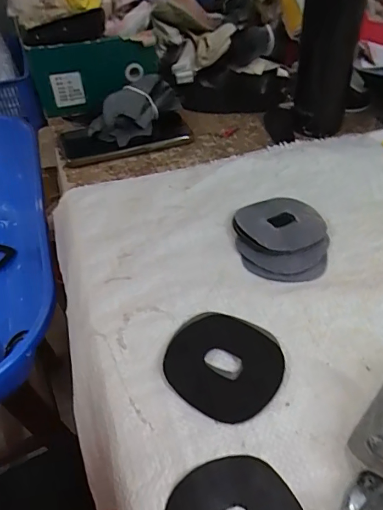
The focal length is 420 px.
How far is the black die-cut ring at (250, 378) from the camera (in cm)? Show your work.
Edge pixels: (172, 336), (276, 393)
Real span: about 8.7 cm
Span in the image = sqrt((276 - 172)^2 + (393 - 336)^2) = 119 px
Depth = focal length * real span / span in the image = 420 * 8.7 / 119 = 30.7 cm
